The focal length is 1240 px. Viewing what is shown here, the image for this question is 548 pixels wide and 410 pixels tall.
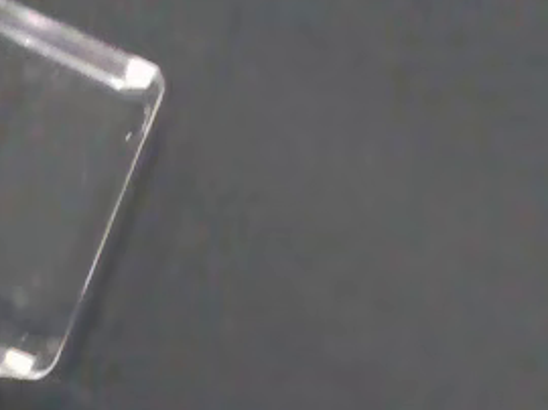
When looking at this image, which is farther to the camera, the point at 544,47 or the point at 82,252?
the point at 544,47

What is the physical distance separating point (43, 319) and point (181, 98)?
80 millimetres

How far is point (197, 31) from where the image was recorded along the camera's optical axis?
0.37 m

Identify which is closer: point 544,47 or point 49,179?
point 49,179

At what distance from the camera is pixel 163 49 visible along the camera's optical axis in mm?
365

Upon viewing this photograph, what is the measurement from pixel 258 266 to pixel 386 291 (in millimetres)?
40

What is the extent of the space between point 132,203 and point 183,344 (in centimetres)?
4.2

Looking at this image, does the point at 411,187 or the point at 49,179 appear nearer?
the point at 49,179

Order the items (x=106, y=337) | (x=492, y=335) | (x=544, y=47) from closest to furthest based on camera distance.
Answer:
1. (x=106, y=337)
2. (x=492, y=335)
3. (x=544, y=47)

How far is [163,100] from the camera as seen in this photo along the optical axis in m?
0.36

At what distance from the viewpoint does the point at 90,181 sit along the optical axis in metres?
0.34

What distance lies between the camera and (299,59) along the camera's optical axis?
1.248ft

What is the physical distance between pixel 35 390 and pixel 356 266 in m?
0.10

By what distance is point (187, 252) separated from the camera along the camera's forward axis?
344 millimetres

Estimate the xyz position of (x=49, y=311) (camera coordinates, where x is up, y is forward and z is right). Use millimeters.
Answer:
(-28, 323, -59)

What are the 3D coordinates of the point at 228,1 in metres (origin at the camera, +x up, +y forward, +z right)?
(0.062, 0.379, -0.014)

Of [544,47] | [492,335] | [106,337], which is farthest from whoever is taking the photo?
[544,47]

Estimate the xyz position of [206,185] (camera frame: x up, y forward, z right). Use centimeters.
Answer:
(0.6, 35.4, -1.9)

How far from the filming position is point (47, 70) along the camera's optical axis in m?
0.35

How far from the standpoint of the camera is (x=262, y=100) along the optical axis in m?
0.37

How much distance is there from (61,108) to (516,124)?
14.7 centimetres

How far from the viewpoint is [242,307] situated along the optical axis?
13.53 inches

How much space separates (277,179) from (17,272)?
0.08 meters
